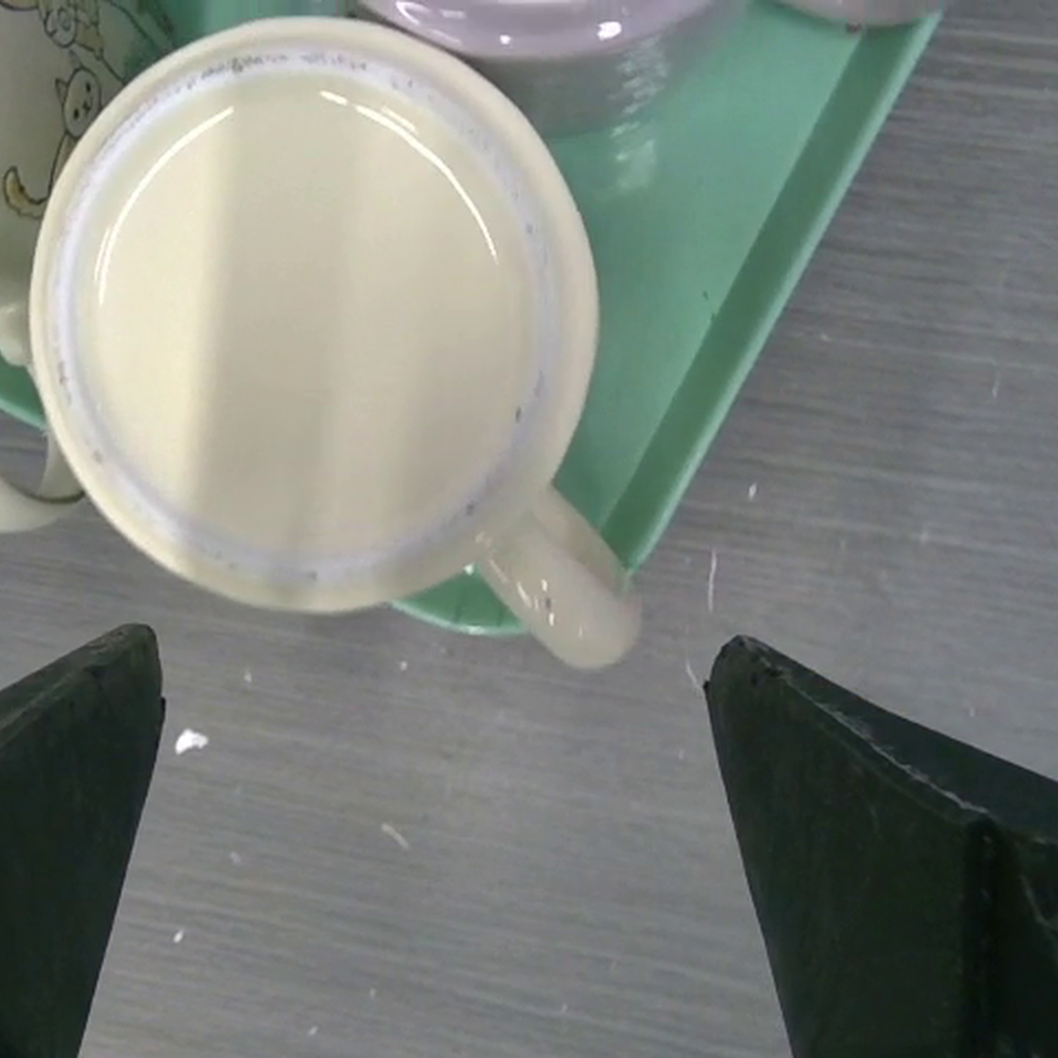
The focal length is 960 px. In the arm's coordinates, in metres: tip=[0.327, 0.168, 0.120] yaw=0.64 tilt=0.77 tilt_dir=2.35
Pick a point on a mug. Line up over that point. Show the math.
Mug: pixel (316, 292)
Going straight down, the gripper lands at: (491, 562)
Error right in the picture ~ -0.022 m
Error up in the picture ~ 0.059 m
Picture right, in the arm's axes = (cos(yaw), sin(yaw)) = (cos(0.64), sin(0.64)) = (0.802, 0.597)
Picture up, in the arm's axes = (-sin(yaw), cos(yaw)) = (-0.597, 0.802)
Move = error right * picture right + error up * picture up = -0.022 * (0.802, 0.597) + 0.059 * (-0.597, 0.802) = (-0.053, 0.034) m
New position = tip + move = (0.327, 0.168) + (-0.053, 0.034) = (0.274, 0.202) m
Distance to move = sqrt((-0.053)**2 + 0.034**2) = 0.063 m
Lined up before moving (within 0.02 m)? 0.063 >= 0.02, so no
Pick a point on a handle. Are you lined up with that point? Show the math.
Handle: pixel (549, 567)
Going straight down, the gripper lands at: (491, 562)
Error right in the picture ~ 0.018 m
Error up in the picture ~ 0.010 m
Picture right, in the arm's axes = (cos(yaw), sin(yaw)) = (cos(0.64), sin(0.64)) = (0.802, 0.597)
Picture up, in the arm's axes = (-sin(yaw), cos(yaw)) = (-0.597, 0.802)
Move = error right * picture right + error up * picture up = 0.018 * (0.802, 0.597) + 0.010 * (-0.597, 0.802) = (0.008, 0.019) m
New position = tip + move = (0.327, 0.168) + (0.008, 0.019) = (0.335, 0.187) m
Distance to move = sqrt(0.008**2 + 0.019**2) = 0.021 m
Lined up (within 0.02 m)? 0.021 >= 0.02, so no
